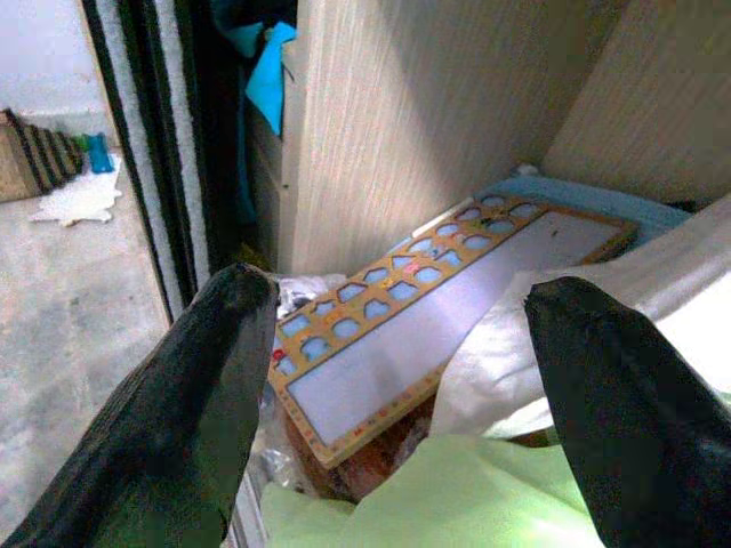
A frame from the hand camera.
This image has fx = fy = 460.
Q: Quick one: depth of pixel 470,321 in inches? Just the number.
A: 16.8
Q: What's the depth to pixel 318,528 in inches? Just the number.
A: 12.1
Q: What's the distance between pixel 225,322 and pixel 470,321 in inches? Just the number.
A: 14.7
